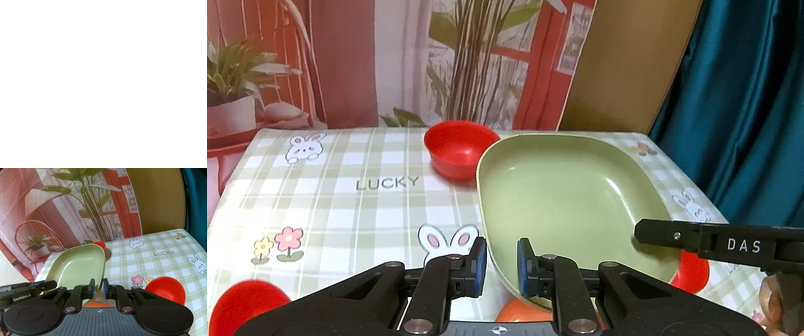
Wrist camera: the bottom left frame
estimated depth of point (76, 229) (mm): 562
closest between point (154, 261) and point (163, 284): point (163, 284)
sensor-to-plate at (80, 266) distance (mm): 206
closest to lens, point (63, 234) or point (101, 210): point (101, 210)
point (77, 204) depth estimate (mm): 441
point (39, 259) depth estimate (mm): 770
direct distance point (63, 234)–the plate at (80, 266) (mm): 465
